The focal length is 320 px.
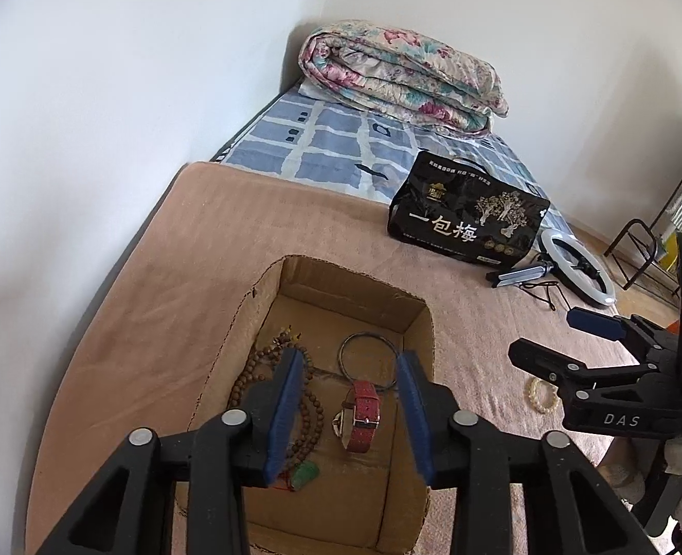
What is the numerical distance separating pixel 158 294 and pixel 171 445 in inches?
11.56

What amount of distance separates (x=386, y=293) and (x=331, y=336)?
74 mm

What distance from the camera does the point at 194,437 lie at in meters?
0.067

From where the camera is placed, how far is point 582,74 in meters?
1.043

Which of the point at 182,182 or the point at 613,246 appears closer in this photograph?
the point at 182,182

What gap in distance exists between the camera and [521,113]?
4.276ft

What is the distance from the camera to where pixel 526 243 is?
17.82 inches

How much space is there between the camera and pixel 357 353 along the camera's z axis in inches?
12.91

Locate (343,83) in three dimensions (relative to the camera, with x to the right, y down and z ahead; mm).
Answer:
(4, -626, 889)

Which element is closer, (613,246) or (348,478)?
(348,478)

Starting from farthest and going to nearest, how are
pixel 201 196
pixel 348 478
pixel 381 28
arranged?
pixel 381 28 → pixel 201 196 → pixel 348 478

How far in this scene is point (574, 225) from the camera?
5.663ft

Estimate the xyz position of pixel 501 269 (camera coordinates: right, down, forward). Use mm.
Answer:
(276, -15, 500)

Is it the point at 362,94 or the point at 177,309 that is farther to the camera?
the point at 362,94

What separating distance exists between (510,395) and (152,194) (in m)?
0.553

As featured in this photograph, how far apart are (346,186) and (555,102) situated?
1502 mm

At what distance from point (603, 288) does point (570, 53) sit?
4.400 feet

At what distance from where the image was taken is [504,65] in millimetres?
1139

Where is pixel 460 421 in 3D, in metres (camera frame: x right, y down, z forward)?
(0.031, 0.038, 0.073)

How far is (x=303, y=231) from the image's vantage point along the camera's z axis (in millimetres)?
443

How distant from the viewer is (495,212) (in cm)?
43.6

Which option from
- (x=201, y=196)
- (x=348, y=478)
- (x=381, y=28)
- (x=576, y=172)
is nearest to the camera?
(x=348, y=478)

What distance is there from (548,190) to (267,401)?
2070mm
